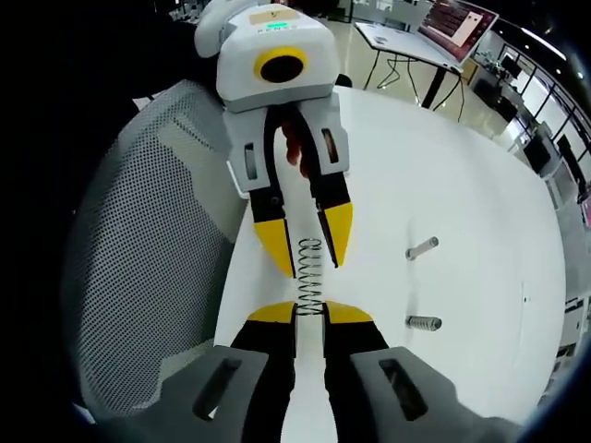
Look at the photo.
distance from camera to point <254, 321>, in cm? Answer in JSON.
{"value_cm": 8.2}

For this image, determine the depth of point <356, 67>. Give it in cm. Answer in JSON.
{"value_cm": 146.1}

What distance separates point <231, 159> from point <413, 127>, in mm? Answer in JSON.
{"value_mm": 393}

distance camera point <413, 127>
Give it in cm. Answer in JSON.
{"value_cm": 34.3}

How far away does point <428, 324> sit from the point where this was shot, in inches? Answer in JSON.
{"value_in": 5.9}

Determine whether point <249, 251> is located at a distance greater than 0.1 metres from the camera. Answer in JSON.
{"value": true}

